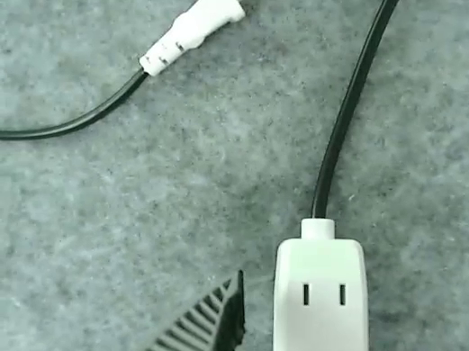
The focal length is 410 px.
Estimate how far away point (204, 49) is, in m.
0.144
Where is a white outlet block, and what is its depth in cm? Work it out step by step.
Location: (320, 315)
Edges: (274, 306), (367, 306)
Span in pixels = 367 - 274 = 93 px
Real span ≈ 2.8 cm
Depth = focal length * real span / span in pixels = 410 * 2.8 / 93 = 12.3 cm
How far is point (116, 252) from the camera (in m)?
0.150
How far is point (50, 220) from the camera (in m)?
0.148
